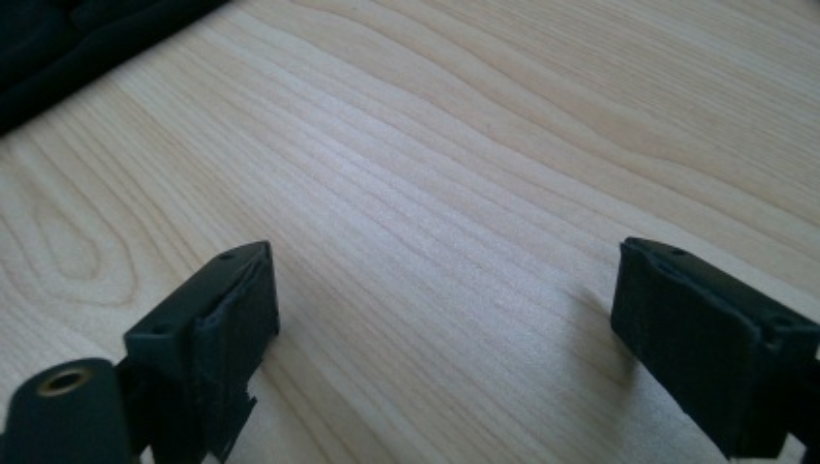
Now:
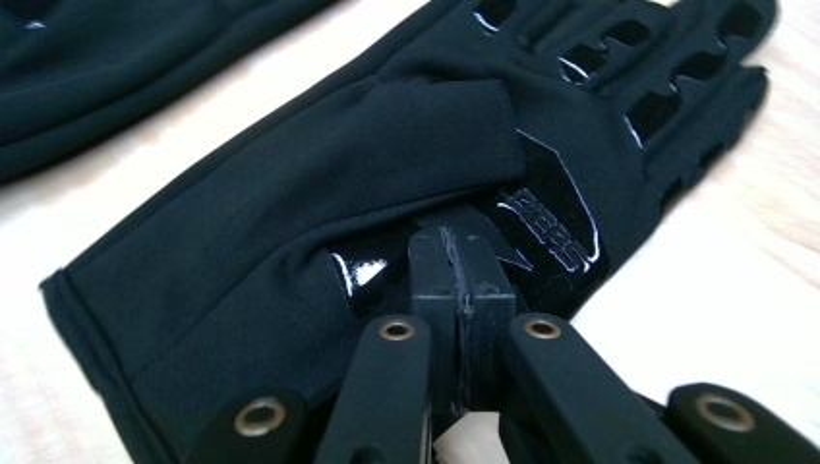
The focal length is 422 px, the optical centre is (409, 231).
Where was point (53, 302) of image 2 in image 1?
out of view
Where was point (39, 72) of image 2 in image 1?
out of view
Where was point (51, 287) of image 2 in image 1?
out of view
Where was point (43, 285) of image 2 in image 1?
out of view
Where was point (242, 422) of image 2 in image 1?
on the gripper
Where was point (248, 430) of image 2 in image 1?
on the gripper
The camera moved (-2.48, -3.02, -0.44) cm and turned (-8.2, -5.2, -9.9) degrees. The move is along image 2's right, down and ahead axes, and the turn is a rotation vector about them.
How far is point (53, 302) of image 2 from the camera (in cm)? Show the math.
Same point in image 1: out of view, so can't triangulate
Depth ~ 10.3 cm
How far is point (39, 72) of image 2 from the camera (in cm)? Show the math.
Same point in image 1: out of view, so can't triangulate
Depth ~ 14.1 cm
